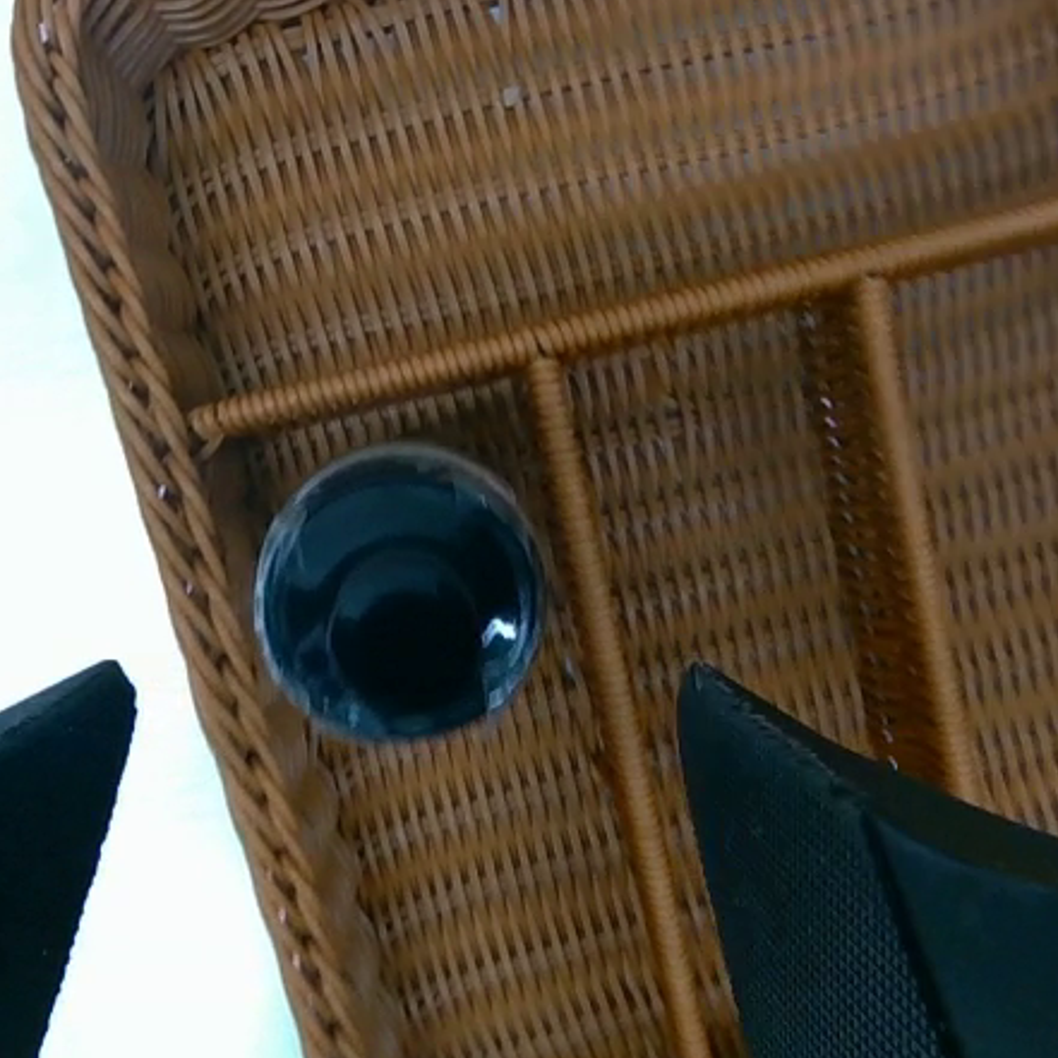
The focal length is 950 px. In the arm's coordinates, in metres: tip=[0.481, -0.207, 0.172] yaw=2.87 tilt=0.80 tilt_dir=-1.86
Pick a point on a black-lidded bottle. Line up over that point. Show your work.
Black-lidded bottle: at (399, 591)
Where the gripper would land: (401, 651)
Gap right in the picture ≈ 0.000 m
Gap up in the picture ≈ 0.011 m
Picture right, in the arm's axes = (cos(yaw), sin(yaw)) = (cos(2.87), sin(2.87)) = (-0.963, 0.268)
Picture up, in the arm's axes = (-sin(yaw), cos(yaw)) = (-0.268, -0.963)
Move = gap right · picture right + gap up · picture up = 0.000 · (-0.963, 0.268) + 0.011 · (-0.268, -0.963) = (-0.003, -0.011) m
Target = tip + move = (0.481, -0.207) + (-0.003, -0.011) = (0.478, -0.218) m
Distance to move = √((-0.003)² + (-0.011)²) = 0.011 m
Already lined up (within 0.02 m)? 0.011 < 0.02, so yes
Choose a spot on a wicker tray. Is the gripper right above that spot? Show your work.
Wicker tray: at (389, 274)
Where the gripper would land: (401, 651)
Gap right in the picture ≈ -0.006 m
Gap up in the picture ≈ 0.093 m
Picture right, in the arm's axes = (cos(yaw), sin(yaw)) = (cos(2.87), sin(2.87)) = (-0.963, 0.268)
Picture up, in the arm's axes = (-sin(yaw), cos(yaw)) = (-0.268, -0.963)
Move = gap right · picture right + gap up · picture up = -0.006 · (-0.963, 0.268) + 0.093 · (-0.268, -0.963) = (-0.019, -0.091) m
Target = tip + move = (0.481, -0.207) + (-0.019, -0.091) = (0.462, -0.298) m
Distance to move = √((-0.019)² + (-0.091)²) = 0.093 m
Lined up (within 0.02 m)? 0.093 ≥ 0.02, so no
